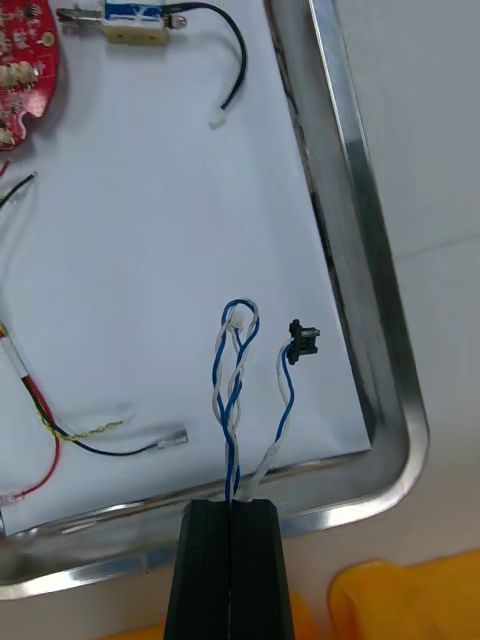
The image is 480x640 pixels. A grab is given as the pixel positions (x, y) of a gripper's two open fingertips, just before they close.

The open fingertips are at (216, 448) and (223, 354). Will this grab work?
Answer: Yes

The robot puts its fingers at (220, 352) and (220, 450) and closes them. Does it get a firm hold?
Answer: Yes

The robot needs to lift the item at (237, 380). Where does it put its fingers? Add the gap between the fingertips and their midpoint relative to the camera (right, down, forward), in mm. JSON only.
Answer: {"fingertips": [[193, 396], [259, 397]], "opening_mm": 34, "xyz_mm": [-3, 40, 205]}

